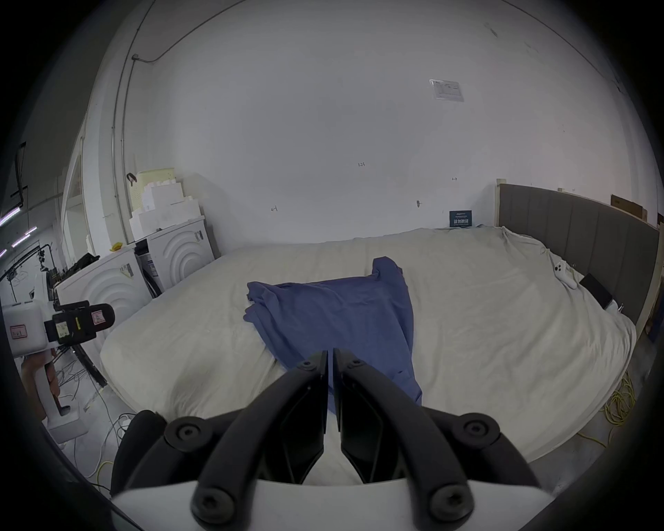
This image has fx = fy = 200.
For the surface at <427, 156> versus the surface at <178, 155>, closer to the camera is the surface at <427, 156>.
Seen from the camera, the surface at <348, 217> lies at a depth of 50.4 inches.
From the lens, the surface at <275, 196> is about 51.3 inches away.
